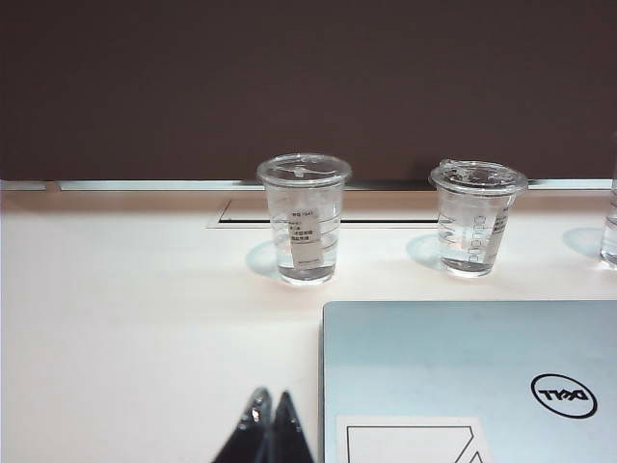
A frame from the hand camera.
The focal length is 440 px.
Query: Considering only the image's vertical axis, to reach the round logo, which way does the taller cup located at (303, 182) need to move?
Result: down
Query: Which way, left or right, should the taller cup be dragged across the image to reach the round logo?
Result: right
